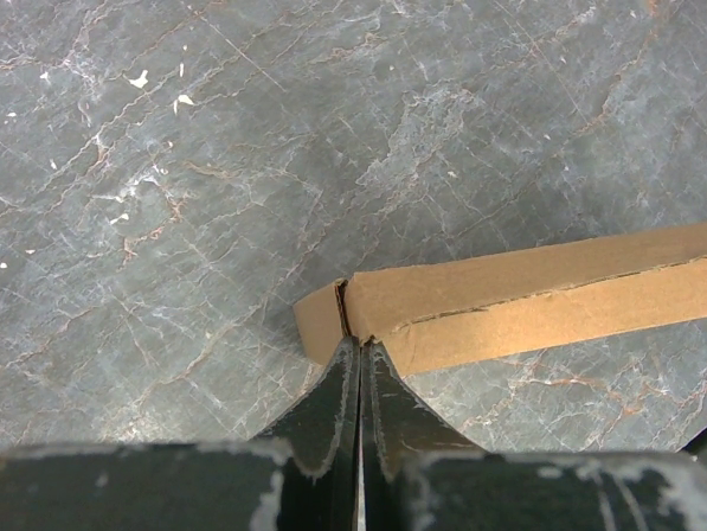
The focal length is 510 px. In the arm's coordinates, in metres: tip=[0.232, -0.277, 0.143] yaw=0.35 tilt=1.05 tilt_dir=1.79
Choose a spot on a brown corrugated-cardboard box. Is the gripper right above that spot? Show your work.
Brown corrugated-cardboard box: at (476, 308)
Going straight down, the gripper lands at: (310, 358)
Gap right in the picture ≈ 0.034 m
Gap up in the picture ≈ 0.012 m
Picture right, in the arm's axes = (cos(yaw), sin(yaw)) = (cos(0.35), sin(0.35)) = (0.939, 0.343)
Picture up, in the arm's axes = (-sin(yaw), cos(yaw)) = (-0.343, 0.939)
Move = gap right × picture right + gap up × picture up = 0.034 × (0.939, 0.343) + 0.012 × (-0.343, 0.939) = (0.028, 0.023) m
Goal = tip + move = (0.232, -0.277) + (0.028, 0.023) = (0.260, -0.254) m
Length of the move = √(0.028² + 0.023²) = 0.036 m
Lined up (within 0.02 m)? 0.036 ≥ 0.02, so no
